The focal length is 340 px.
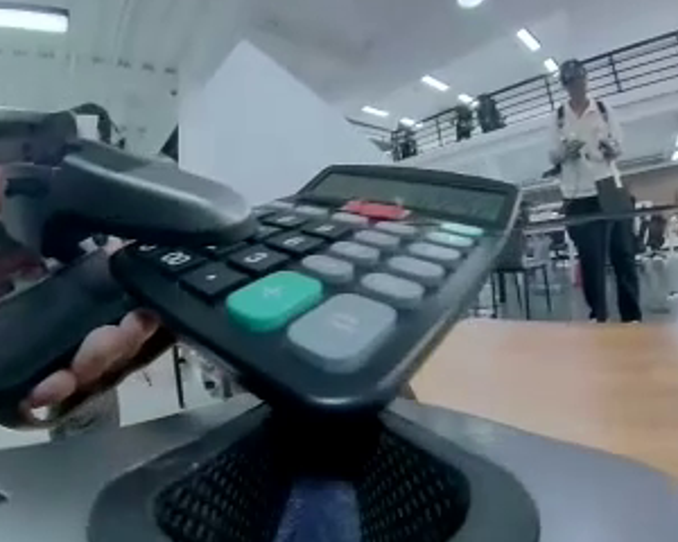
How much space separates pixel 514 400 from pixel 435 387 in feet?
0.413

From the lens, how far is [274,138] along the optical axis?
11.678ft

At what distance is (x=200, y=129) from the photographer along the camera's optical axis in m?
2.846

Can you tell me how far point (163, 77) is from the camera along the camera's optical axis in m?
2.805

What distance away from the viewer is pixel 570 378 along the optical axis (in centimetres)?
46.5

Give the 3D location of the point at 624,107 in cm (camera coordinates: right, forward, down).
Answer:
(469.4, 420.0, -249.7)

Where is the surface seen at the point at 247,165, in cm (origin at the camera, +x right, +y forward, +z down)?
(-92.9, 325.0, -105.5)

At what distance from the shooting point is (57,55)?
2.094 m

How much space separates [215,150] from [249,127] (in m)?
0.561

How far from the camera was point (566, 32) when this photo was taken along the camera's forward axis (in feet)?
14.689

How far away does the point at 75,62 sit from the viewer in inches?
88.38

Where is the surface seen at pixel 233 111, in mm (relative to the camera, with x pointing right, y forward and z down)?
(-1076, 3133, -1614)

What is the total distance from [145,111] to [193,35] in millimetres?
1626

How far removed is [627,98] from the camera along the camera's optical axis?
4.108 meters

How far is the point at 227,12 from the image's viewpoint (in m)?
1.896

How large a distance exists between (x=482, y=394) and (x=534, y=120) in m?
6.479
